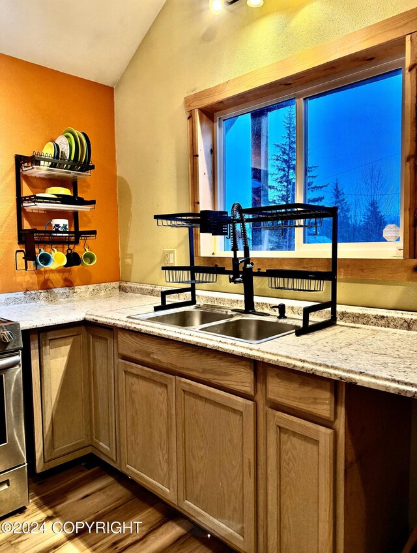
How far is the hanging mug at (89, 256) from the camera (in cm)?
261.7
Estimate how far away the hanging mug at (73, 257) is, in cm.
252.0
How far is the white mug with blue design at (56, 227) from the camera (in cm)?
243.8
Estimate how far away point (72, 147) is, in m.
2.45
